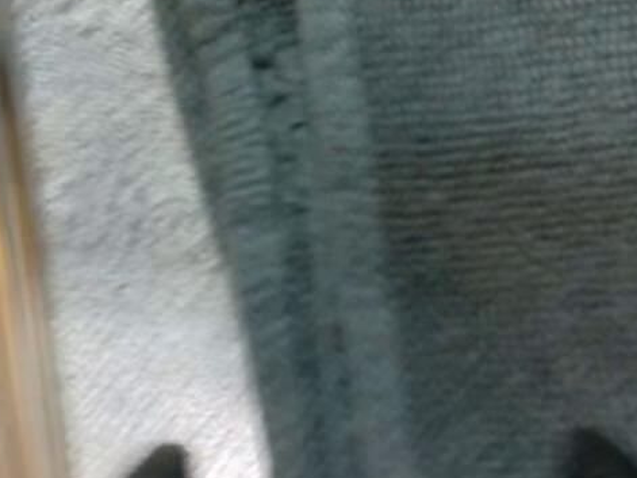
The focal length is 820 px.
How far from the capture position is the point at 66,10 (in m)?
0.141

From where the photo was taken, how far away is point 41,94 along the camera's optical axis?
147 mm

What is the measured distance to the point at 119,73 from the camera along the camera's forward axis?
0.470 feet

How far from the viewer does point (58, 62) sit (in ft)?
0.474

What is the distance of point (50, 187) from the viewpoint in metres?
0.152

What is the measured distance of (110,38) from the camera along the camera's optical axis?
0.141 metres

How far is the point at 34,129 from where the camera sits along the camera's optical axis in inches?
5.85

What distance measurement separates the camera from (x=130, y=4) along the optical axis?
13.9 cm

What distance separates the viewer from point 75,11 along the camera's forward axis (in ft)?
0.463

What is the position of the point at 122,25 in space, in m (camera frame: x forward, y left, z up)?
(0.140, 0.033, 0.036)
